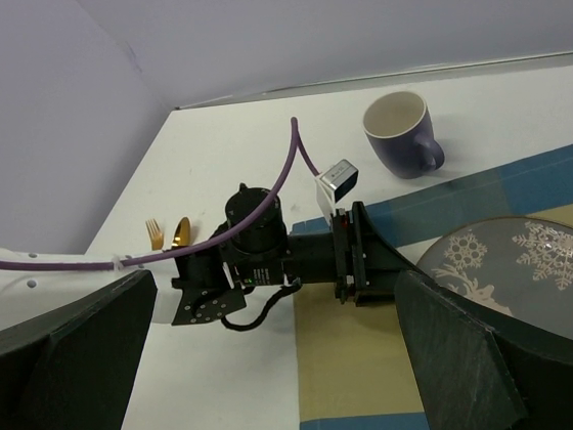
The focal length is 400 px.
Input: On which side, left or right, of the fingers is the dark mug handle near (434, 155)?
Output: right
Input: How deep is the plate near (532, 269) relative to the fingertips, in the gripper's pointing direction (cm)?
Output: 15cm
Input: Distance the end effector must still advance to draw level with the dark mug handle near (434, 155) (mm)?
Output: 285mm
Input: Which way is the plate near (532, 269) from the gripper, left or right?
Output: right
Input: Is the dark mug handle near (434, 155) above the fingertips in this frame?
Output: yes
